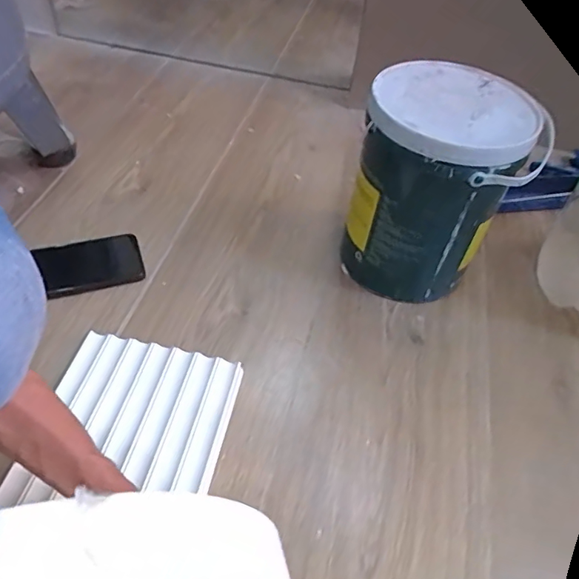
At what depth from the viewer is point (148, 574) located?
215 mm

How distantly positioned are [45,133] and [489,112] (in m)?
0.575

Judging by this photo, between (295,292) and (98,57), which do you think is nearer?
(295,292)

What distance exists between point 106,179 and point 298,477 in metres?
0.529

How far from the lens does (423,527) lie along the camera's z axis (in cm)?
47.3

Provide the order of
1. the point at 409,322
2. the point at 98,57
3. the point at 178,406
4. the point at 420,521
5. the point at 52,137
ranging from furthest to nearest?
the point at 98,57
the point at 52,137
the point at 409,322
the point at 178,406
the point at 420,521

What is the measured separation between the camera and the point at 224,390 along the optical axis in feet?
1.767

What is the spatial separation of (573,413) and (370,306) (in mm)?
263

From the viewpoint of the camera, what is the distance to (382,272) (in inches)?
25.41

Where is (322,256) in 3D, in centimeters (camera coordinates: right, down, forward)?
(4.8, -4.8, 75.0)

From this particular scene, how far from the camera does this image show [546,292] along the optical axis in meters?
0.708

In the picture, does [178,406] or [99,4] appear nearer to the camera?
[178,406]

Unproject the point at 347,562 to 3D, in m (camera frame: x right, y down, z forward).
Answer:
(0.049, 0.231, 0.435)

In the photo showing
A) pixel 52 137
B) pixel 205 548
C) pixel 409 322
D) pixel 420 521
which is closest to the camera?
pixel 205 548

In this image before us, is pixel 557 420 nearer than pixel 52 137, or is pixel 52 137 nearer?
pixel 557 420

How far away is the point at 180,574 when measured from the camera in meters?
0.222

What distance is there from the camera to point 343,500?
0.477 meters

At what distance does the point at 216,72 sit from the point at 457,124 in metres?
0.796

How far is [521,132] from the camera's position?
0.543 meters

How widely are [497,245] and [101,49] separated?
88.2cm

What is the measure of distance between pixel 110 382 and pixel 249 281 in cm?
21.5

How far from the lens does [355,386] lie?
582 mm

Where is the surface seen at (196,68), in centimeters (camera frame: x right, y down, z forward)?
(-21.5, -51.2, 118.9)
